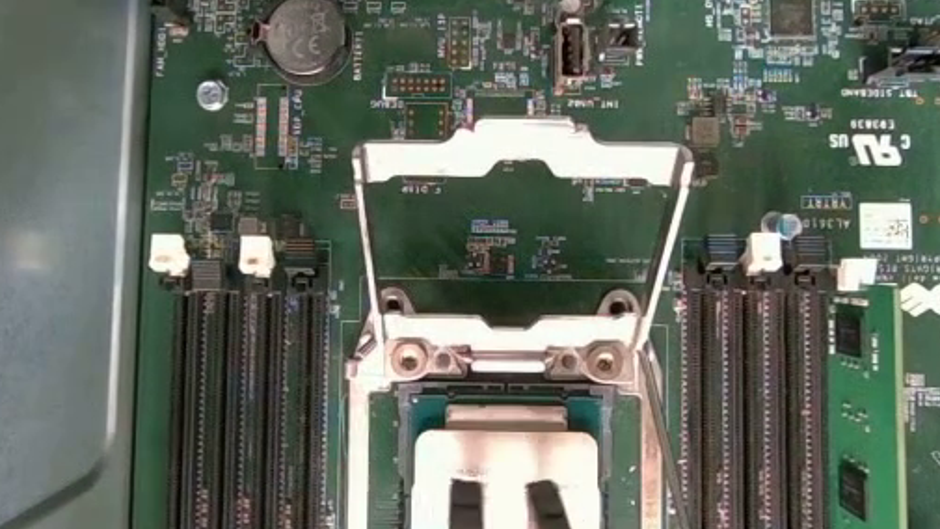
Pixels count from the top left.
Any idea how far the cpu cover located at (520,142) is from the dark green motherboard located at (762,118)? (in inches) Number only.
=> 3.5
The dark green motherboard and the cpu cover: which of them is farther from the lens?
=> dark green motherboard
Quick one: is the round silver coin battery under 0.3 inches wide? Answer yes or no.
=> no
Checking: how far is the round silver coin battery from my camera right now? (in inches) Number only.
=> 7.1
